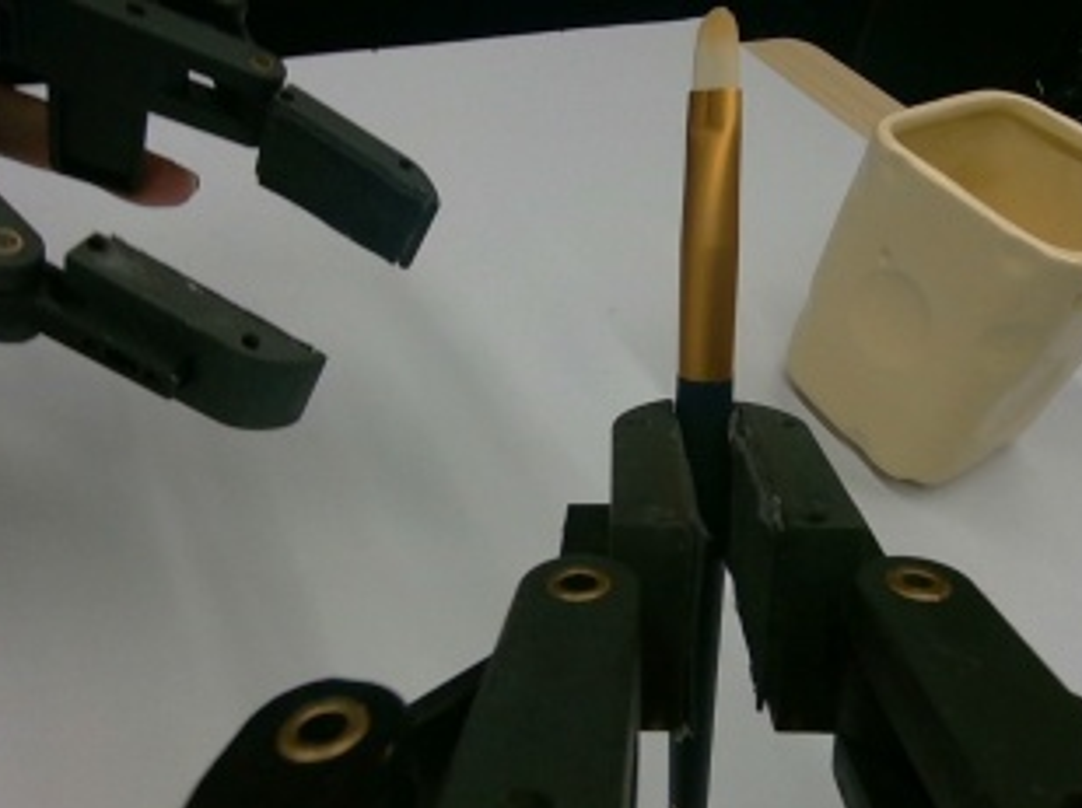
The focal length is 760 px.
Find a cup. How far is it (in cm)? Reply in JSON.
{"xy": [1006, 225], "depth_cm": 20.2}
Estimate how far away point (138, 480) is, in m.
0.239
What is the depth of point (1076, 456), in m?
0.304
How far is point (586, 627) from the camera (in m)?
0.061
